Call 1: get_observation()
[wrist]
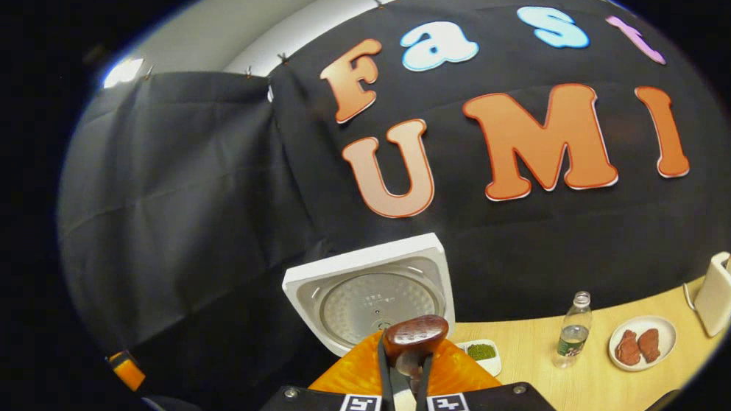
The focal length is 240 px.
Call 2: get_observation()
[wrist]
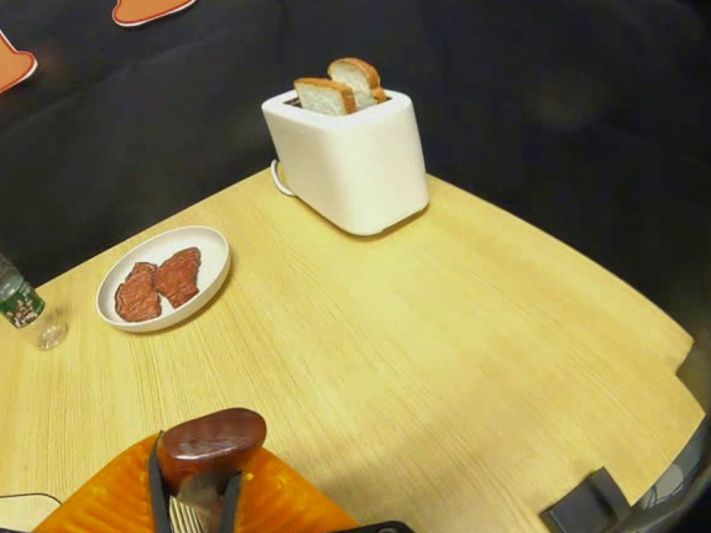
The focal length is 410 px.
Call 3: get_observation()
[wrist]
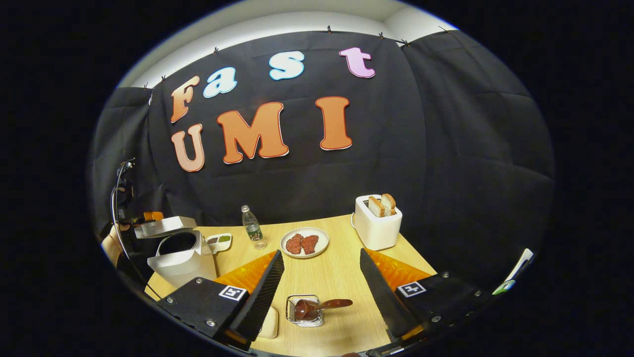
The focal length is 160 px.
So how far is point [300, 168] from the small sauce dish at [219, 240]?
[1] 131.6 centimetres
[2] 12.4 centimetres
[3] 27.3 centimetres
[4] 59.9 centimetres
[4]
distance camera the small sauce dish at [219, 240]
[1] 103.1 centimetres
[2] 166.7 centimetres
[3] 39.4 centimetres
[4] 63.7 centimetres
[4]
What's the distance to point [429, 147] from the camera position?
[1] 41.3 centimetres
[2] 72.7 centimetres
[2]
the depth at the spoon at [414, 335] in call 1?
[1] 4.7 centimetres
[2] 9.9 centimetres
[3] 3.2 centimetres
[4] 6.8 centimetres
[2]
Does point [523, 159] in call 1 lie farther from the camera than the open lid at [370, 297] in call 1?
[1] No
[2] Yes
[2]
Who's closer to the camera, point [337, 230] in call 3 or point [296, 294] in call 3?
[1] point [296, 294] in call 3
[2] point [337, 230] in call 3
[1]
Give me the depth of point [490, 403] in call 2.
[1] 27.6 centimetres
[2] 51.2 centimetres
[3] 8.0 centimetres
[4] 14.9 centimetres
[1]
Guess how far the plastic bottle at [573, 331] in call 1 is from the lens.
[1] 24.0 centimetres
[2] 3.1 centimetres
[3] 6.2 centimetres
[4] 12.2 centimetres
[1]
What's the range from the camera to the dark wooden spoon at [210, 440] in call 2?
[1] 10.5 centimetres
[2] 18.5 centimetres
[1]
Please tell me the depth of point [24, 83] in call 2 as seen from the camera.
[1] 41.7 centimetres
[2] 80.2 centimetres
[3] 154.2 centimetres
[1]
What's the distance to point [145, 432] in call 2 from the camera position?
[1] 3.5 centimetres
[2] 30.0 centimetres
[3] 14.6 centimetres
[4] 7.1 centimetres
[2]
